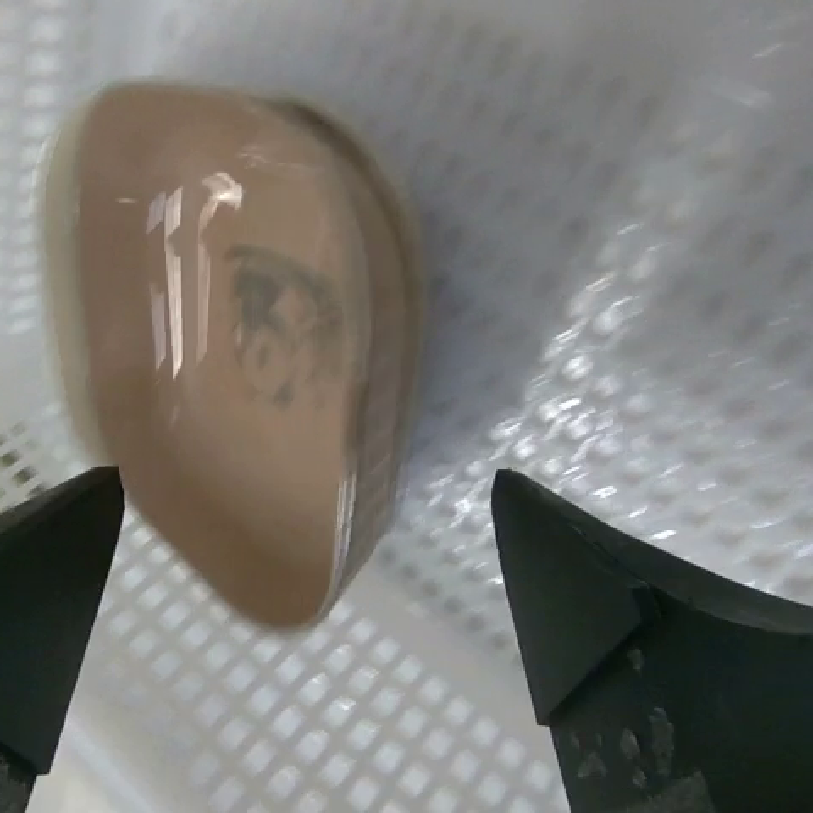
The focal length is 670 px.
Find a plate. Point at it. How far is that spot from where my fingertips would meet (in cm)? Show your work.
Where the fingertips would meet: at (304, 487), depth ~ 14.9 cm
Plate: at (231, 425), depth ~ 23.5 cm
Ahead = object depth - fingertip depth = 23.5 - 14.9 = 8.6 cm
Right of the fingertips ~ -2.9 cm
Down from the fingertips ~ -1.1 cm
Distance = sqrt(ahead**2 + right**2 + down**2) = sqrt(8.6**2 + (-2.9)**2 + (-1.1)**2) = 9.1 cm
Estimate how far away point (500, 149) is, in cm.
17.9
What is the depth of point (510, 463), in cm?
20.7
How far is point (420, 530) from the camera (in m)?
0.23
